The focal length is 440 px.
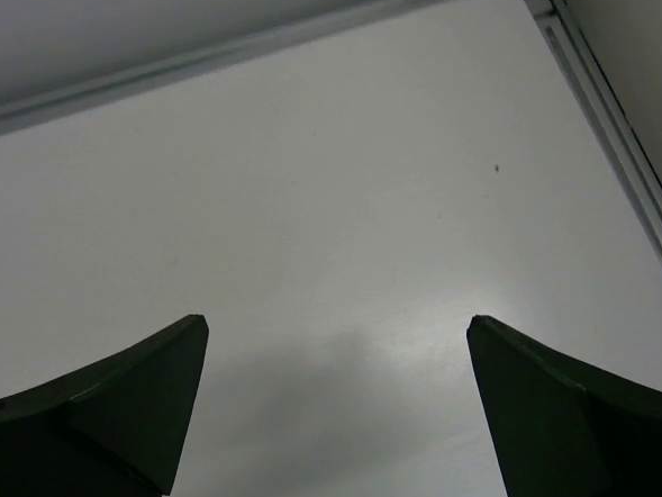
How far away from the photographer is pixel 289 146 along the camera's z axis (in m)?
0.406

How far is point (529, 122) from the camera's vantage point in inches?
15.89

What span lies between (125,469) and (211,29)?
0.446 m

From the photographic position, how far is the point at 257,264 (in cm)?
38.2

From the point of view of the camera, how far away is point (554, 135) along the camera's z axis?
15.73 inches

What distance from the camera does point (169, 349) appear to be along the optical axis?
11.6 cm

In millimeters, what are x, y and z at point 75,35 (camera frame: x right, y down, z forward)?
(-244, -204, 431)

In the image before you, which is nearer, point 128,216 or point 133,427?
point 133,427

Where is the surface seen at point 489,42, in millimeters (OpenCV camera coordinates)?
(153, -199, 424)

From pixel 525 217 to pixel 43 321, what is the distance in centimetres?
42.4

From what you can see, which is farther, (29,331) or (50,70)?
(50,70)

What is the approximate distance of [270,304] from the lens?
37.3cm

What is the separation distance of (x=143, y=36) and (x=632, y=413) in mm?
506

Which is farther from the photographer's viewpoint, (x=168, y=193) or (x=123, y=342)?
(x=168, y=193)

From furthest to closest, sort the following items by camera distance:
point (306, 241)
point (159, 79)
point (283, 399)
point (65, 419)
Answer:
point (159, 79) → point (306, 241) → point (283, 399) → point (65, 419)

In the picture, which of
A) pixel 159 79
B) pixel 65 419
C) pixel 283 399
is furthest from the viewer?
pixel 159 79

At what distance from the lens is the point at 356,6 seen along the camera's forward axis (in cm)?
43.9

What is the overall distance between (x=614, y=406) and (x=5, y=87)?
0.554 meters

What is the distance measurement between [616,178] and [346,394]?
306 millimetres

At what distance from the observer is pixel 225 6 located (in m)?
0.449

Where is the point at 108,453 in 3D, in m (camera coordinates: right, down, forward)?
(-0.043, 0.040, 0.085)

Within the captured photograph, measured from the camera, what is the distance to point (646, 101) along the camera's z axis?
0.428 metres

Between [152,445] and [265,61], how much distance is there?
0.394 m
